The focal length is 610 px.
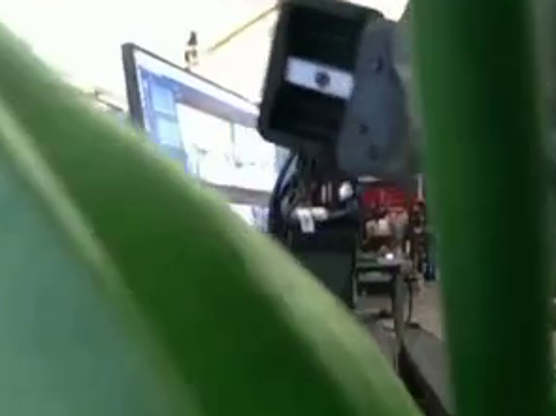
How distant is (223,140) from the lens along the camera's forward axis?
1174mm

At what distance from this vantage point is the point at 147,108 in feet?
3.099

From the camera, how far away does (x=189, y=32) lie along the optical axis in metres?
3.809

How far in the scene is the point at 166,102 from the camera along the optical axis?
1003 mm

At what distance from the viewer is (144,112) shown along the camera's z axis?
3.073 ft

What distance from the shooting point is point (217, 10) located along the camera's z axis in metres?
3.734

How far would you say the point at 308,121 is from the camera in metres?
0.237

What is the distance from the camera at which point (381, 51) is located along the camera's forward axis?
0.716ft

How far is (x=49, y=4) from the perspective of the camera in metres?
3.814
